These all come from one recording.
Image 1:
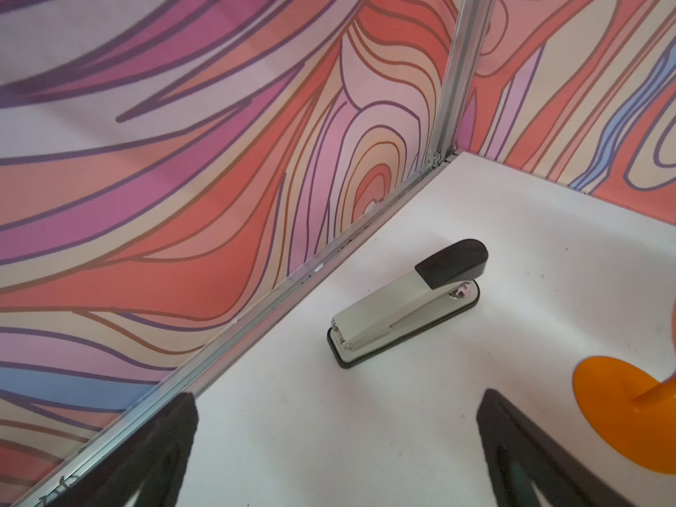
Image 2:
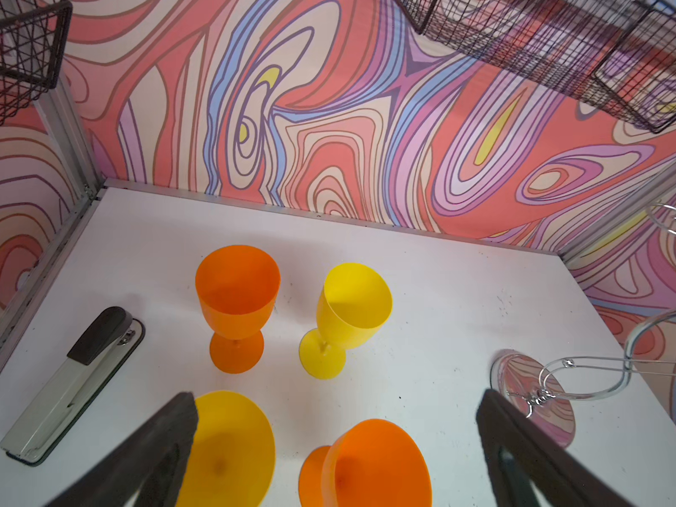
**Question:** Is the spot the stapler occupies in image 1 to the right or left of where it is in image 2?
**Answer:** right

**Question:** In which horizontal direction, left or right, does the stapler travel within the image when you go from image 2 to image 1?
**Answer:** right

